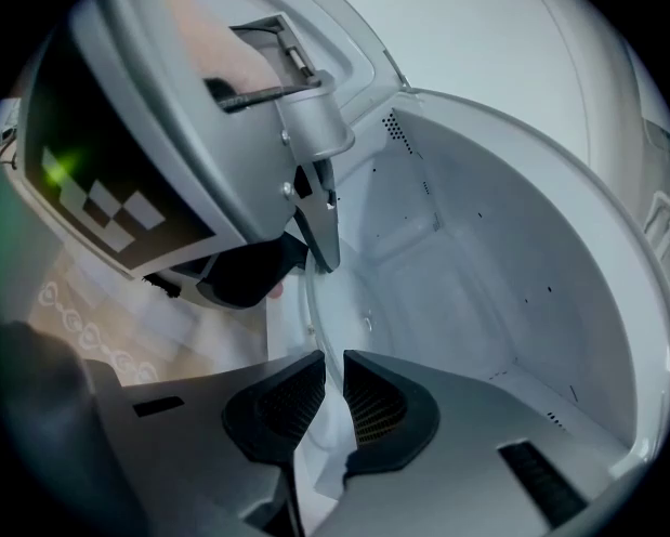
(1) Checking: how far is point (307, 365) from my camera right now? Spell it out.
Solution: Seven centimetres
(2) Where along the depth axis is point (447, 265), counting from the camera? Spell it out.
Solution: Twenty-eight centimetres
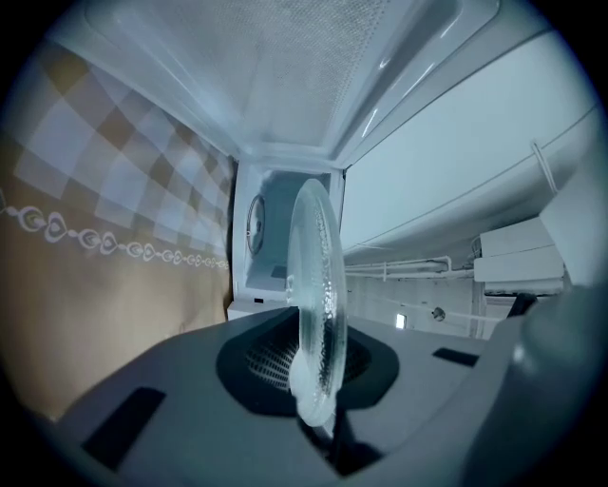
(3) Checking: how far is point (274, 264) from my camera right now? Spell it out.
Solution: Fifty-one centimetres
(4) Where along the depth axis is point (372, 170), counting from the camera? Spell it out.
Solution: Seventy-five centimetres
